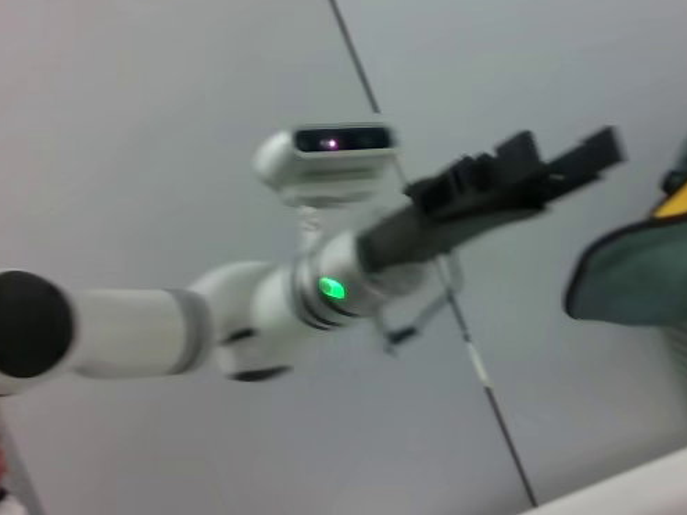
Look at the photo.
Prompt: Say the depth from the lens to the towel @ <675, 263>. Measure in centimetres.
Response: Looks like 50.6cm.

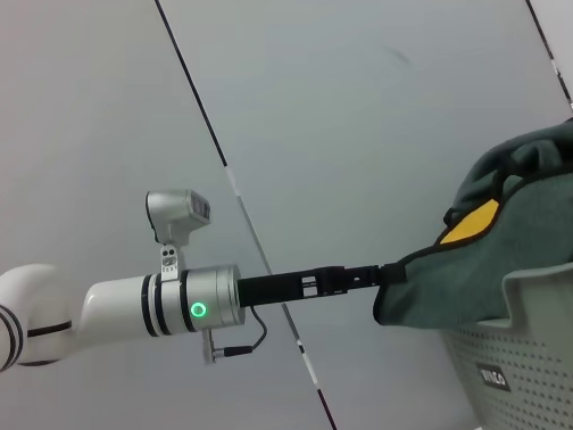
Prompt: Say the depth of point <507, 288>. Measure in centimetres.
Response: Looks like 45.9cm.

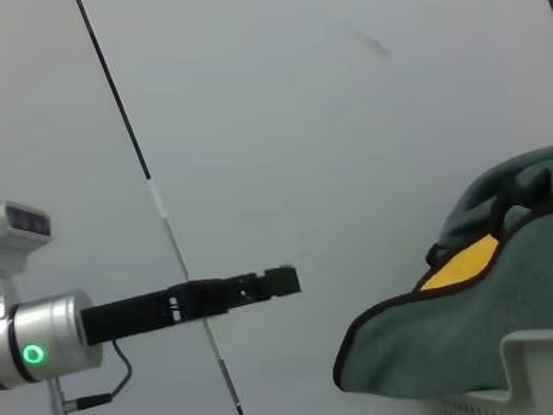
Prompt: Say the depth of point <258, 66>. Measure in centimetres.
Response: Looks like 73.3cm.

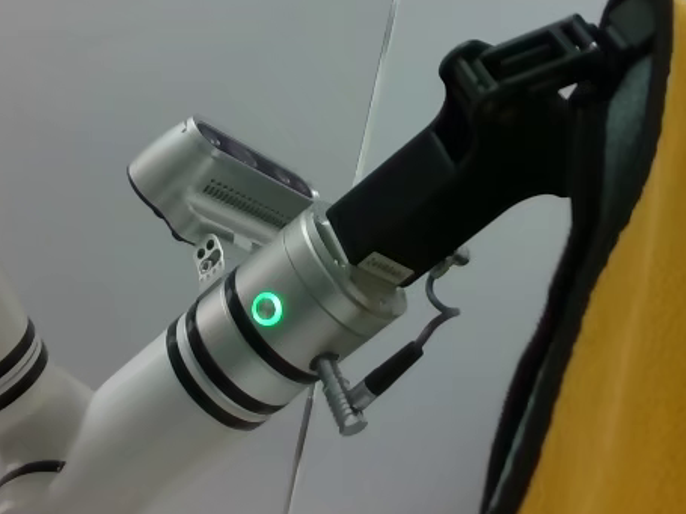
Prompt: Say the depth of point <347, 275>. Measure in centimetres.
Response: Looks like 35.9cm.

